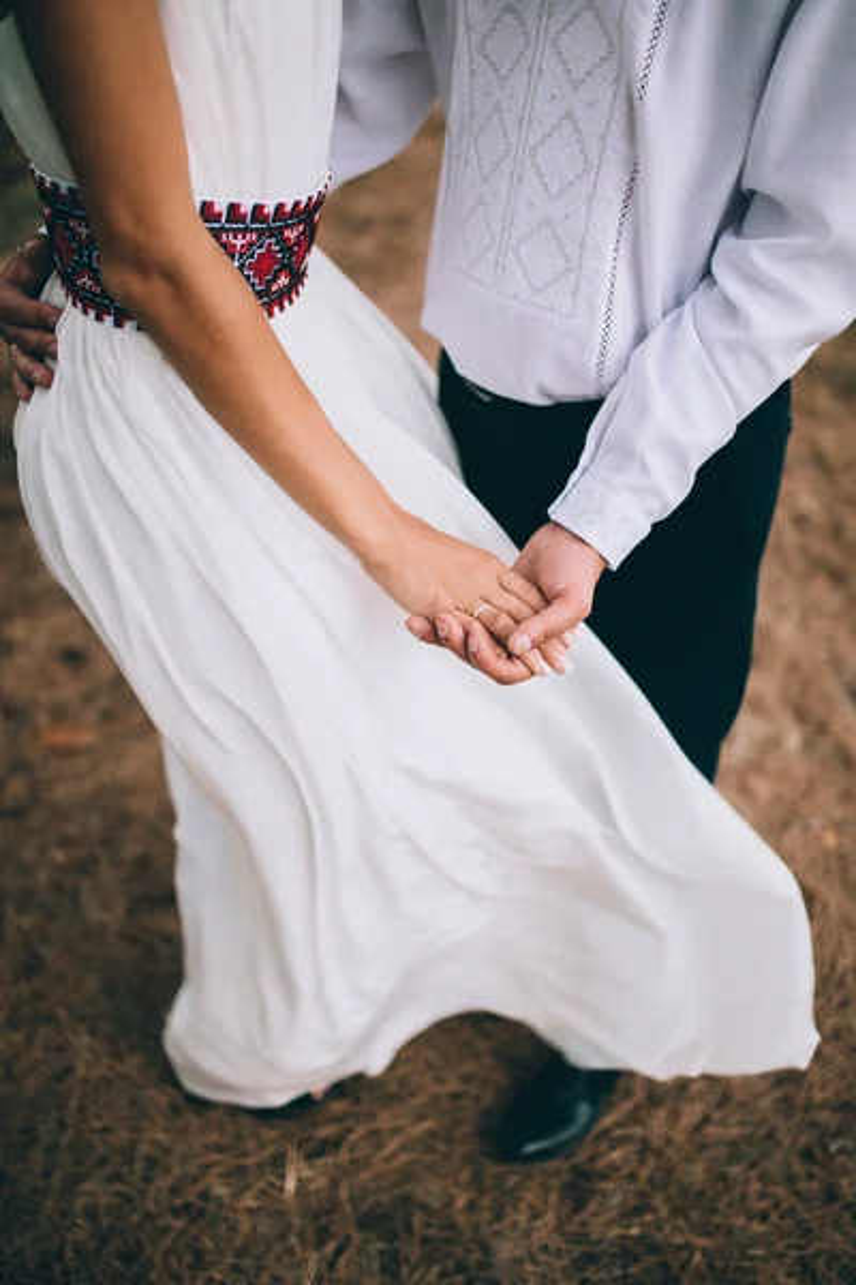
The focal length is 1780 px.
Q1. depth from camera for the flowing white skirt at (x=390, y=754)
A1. Approximately 188.6 cm.

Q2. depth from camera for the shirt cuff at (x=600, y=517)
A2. Approximately 184.9 cm.

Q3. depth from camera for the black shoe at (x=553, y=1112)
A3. Approximately 234.1 cm.

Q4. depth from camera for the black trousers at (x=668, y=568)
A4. Approximately 204.1 cm.

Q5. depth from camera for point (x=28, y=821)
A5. Approximately 277.5 cm.

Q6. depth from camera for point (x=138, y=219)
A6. Approximately 158.7 cm.

